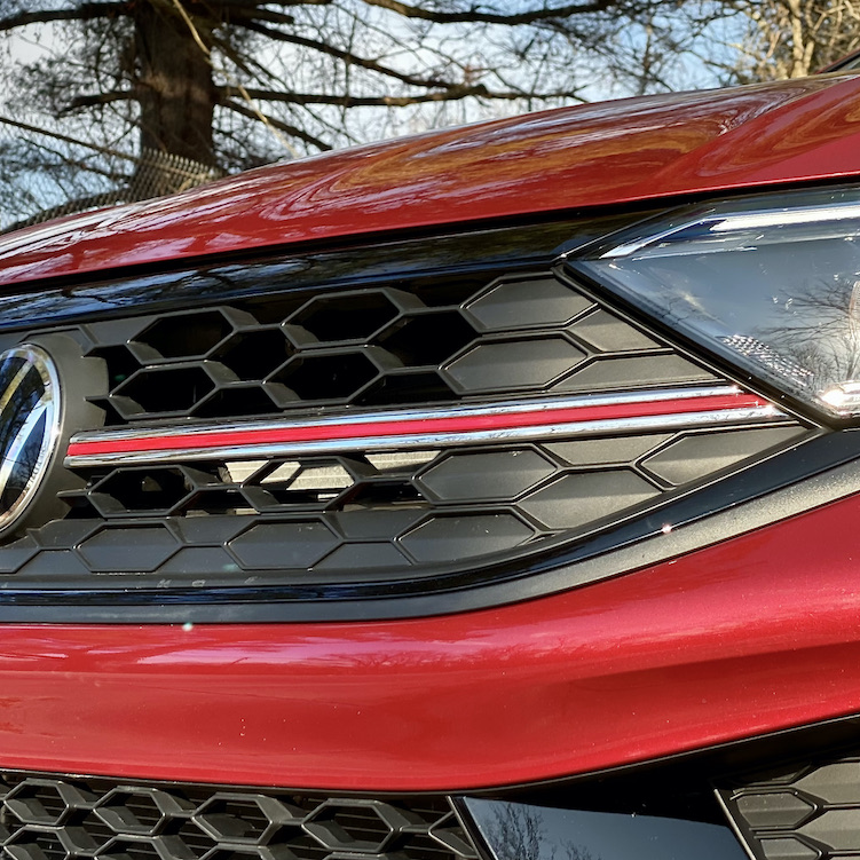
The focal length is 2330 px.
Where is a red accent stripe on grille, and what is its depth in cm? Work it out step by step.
Position in the image: (415, 425)
Edge pixels: (69, 456), (770, 404)
Apparent span = sqrt((770 - 69)^2 + (456 - 404)^2) = 703 px
Physical span ≈ 42.4 cm
Distance = focal length * physical span / apparent span = 2330 * 42.4 / 703 = 140.5 cm
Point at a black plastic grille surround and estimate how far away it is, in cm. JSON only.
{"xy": [268, 495], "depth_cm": 146.7}
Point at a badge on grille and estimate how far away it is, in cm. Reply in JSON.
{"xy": [4, 442], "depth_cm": 156.3}
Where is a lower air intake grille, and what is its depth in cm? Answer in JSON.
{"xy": [119, 857], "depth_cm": 149.1}
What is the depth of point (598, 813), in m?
1.305
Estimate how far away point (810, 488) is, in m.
1.256
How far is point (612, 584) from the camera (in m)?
1.293
